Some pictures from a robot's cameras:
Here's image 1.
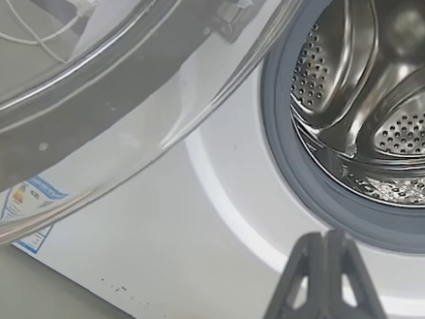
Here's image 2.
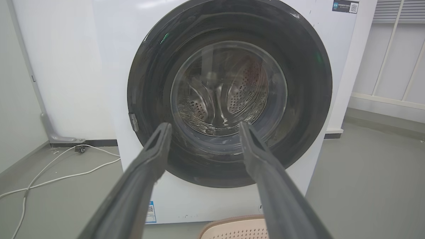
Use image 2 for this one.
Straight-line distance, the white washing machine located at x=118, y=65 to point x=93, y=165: 81.4 cm.
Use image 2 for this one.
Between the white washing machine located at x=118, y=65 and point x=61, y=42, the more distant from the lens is point x=61, y=42.
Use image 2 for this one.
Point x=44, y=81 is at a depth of 92.0 cm.
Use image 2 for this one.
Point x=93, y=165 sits 94.8 cm from the camera.
